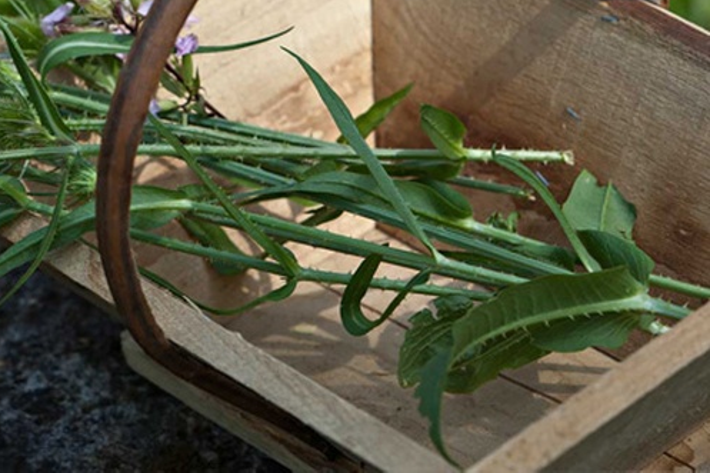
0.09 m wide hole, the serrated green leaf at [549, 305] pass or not Yes.
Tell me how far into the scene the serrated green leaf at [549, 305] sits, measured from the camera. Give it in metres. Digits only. 1.145
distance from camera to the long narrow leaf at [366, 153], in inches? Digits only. 47.2
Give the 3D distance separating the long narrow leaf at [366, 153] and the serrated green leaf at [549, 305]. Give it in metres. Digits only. 0.131
